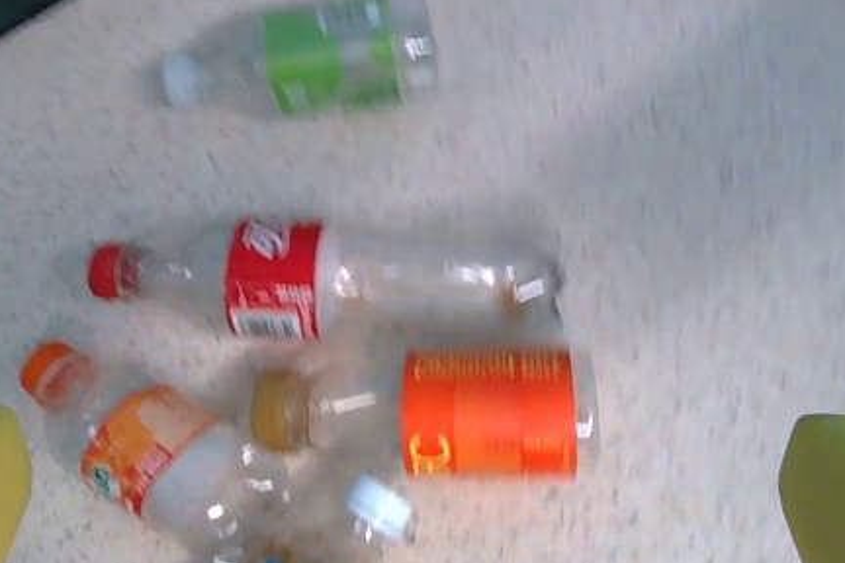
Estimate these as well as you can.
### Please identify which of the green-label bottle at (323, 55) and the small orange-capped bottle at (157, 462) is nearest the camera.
The small orange-capped bottle

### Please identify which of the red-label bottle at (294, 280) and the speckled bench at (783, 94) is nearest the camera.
The red-label bottle

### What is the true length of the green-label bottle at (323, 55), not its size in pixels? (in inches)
~6.5 in

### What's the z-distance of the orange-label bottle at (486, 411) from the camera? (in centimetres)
~32.8 cm

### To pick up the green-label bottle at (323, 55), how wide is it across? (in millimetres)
~65 mm

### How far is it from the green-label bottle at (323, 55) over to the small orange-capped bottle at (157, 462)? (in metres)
~0.223 m

